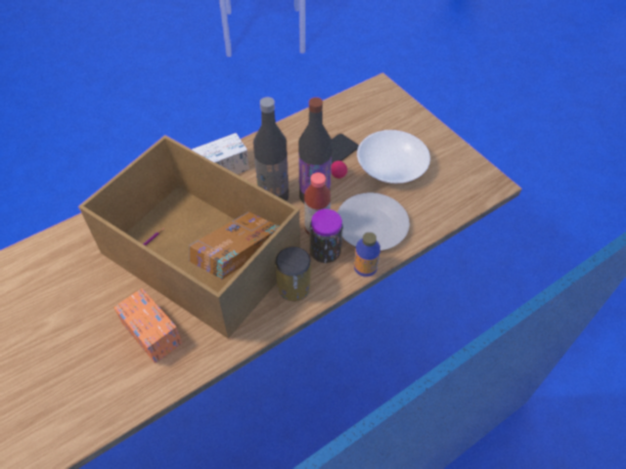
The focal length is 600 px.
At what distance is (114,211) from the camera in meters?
1.34

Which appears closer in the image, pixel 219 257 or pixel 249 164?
pixel 219 257

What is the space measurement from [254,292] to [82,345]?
0.37m

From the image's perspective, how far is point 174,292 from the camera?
4.106 feet

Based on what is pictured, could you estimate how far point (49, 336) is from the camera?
4.104ft

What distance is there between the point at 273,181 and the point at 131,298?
412 mm

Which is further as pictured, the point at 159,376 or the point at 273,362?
the point at 273,362

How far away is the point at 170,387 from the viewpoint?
118.6 cm

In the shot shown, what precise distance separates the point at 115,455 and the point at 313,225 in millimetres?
1116

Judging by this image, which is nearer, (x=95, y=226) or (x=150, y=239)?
(x=95, y=226)

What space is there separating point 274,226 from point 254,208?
8.5 centimetres

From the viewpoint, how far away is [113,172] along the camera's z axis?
8.512 ft

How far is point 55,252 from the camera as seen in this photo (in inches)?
54.30

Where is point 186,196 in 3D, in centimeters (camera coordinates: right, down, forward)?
(-31.3, -9.3, 147.9)

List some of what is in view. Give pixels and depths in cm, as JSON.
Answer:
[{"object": "box", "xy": [231, 244], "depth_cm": 120.5}, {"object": "can", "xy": [293, 274], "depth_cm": 121.9}, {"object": "bottle", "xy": [314, 149], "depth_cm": 131.0}, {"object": "plate", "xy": [374, 219], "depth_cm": 143.9}]

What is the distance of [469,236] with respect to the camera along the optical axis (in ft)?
7.87

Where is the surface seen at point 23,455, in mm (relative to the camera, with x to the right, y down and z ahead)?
(-534, 410, 1105)

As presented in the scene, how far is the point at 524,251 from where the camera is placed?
235.7 cm
